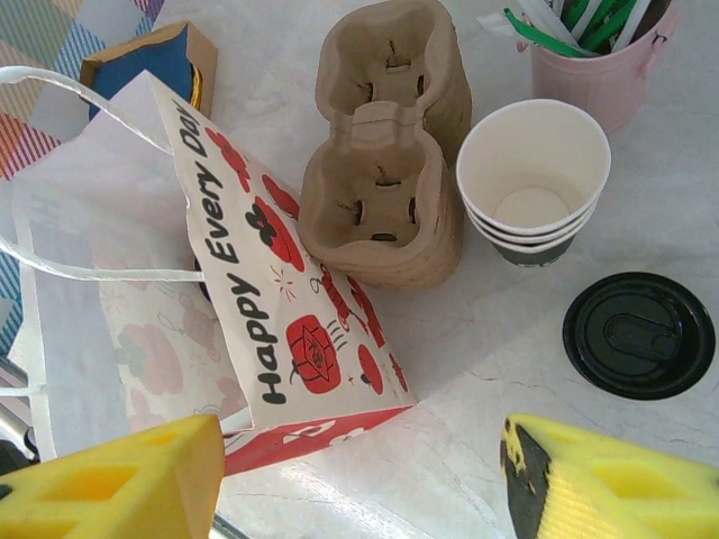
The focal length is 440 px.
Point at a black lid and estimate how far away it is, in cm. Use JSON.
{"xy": [637, 330], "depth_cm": 32.2}
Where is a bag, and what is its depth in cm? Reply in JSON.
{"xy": [110, 236], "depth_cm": 32.5}
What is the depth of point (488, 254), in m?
0.412
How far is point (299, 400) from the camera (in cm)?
21.0
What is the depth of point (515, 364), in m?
0.381
